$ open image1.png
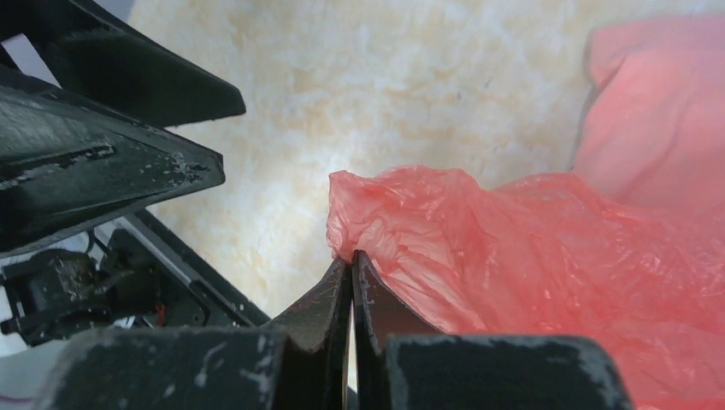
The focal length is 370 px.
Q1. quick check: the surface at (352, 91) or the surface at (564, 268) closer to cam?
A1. surface at (564, 268)

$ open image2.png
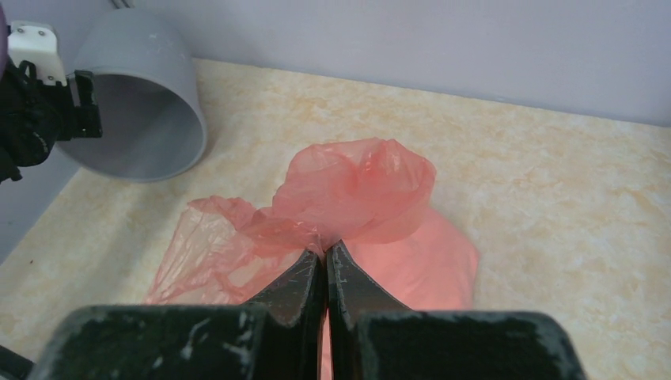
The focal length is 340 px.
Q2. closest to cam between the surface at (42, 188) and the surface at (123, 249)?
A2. surface at (123, 249)

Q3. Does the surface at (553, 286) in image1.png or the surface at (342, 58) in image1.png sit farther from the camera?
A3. surface at (342, 58) in image1.png

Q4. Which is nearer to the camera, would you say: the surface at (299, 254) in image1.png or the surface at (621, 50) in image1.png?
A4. surface at (621, 50) in image1.png

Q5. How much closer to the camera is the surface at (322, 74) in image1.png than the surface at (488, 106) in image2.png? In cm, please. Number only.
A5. 28.5

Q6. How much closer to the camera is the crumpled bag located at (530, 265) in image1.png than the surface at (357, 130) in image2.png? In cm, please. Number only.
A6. 43.7

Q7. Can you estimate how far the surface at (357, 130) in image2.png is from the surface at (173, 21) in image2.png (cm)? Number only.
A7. 52.2

